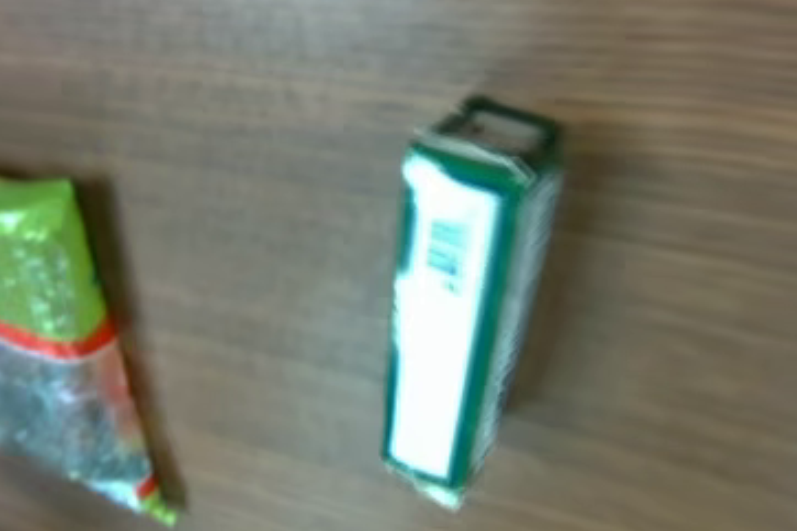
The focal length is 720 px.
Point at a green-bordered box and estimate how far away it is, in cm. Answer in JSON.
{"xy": [481, 168], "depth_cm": 14.0}
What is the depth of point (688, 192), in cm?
15.8
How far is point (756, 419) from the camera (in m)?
0.181
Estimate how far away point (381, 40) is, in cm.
16.7
